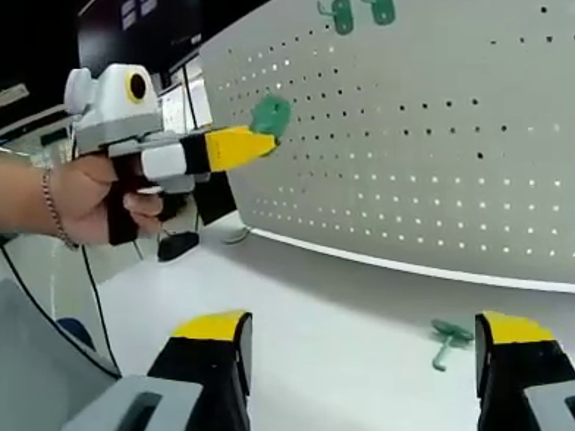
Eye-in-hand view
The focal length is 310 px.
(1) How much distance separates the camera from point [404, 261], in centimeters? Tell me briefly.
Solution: From the lens, point [404, 261] is about 37.6 centimeters away.
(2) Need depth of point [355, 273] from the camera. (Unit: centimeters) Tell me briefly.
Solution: From where the picture was taken, point [355, 273] is about 41.0 centimeters away.
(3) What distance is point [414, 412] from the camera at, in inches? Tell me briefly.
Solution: Relative to the camera, point [414, 412] sits at a depth of 7.9 inches.
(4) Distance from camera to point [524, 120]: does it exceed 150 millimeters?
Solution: Yes.
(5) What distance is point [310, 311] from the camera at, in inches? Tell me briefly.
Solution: From where the picture was taken, point [310, 311] is about 14.4 inches away.
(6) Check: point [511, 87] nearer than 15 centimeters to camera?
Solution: No.
